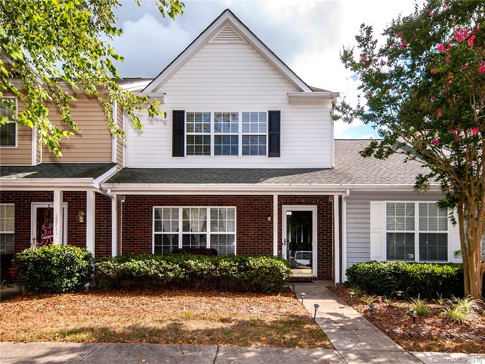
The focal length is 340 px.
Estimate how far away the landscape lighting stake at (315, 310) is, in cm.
585.0
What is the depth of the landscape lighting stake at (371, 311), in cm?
582.0
